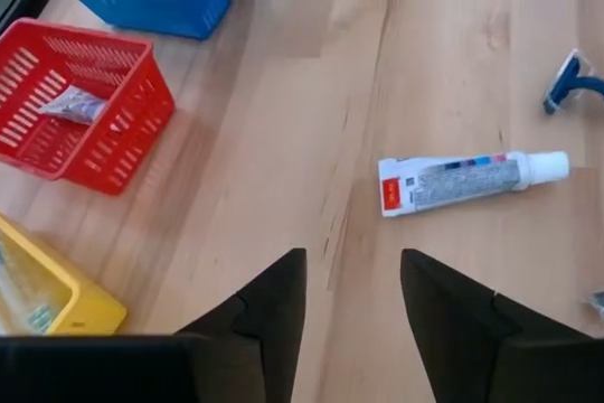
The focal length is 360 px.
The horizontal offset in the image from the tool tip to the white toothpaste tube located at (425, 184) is 49 millimeters right.
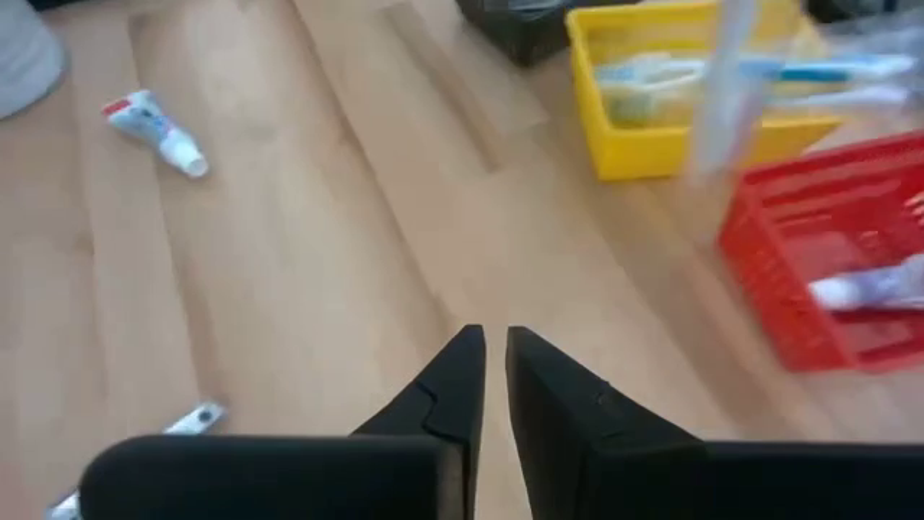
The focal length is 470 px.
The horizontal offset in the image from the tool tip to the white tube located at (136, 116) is 236 millimeters left.
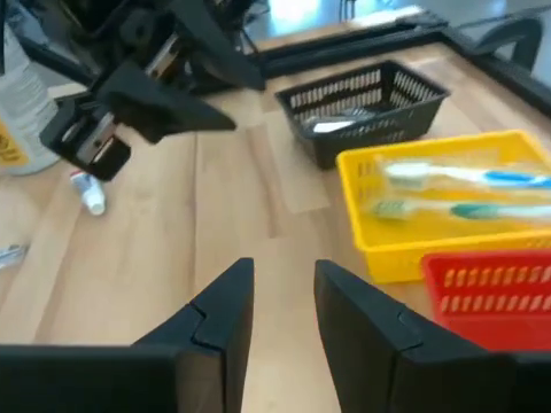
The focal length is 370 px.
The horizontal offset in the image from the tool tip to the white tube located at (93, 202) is 187 millimeters left.
